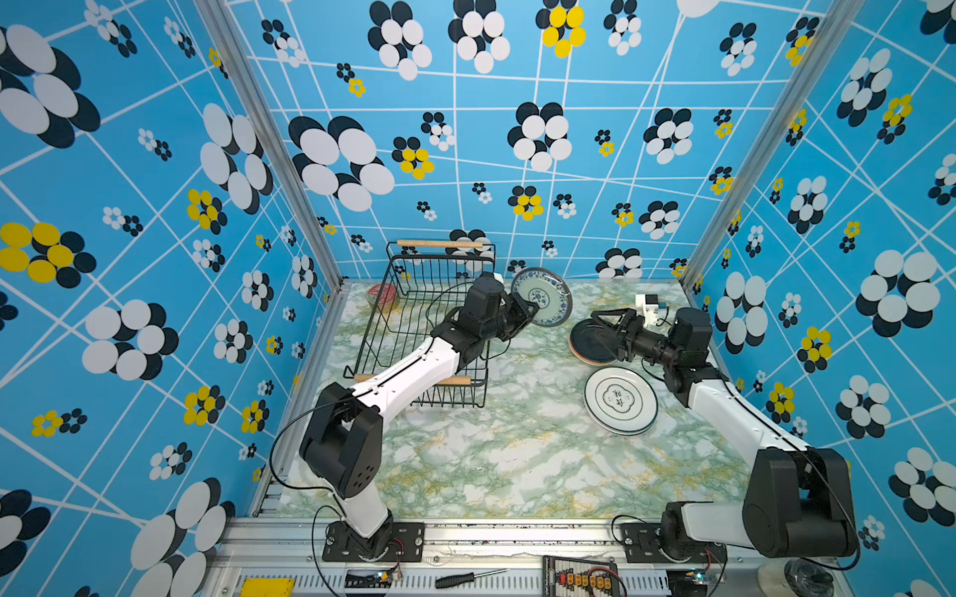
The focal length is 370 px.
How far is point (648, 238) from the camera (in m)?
1.130
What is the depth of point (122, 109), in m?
0.546
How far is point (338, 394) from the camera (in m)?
0.475
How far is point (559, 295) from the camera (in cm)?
85.3
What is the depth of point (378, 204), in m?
1.052
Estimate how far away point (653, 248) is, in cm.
116.7
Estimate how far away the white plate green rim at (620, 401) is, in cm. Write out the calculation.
Endpoints: (584, 401), (657, 401)
Actual span ≈ 18.4 cm
Span in the image = 657 − 584 = 73 px
Depth = focal length × actual span / span in the image = 370 × 18.4 / 73 = 93.3 cm
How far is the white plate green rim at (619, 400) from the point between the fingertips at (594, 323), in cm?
24.2
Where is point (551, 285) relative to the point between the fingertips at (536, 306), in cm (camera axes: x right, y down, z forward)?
3.8, -4.9, 2.8
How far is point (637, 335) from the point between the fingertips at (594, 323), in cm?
10.3
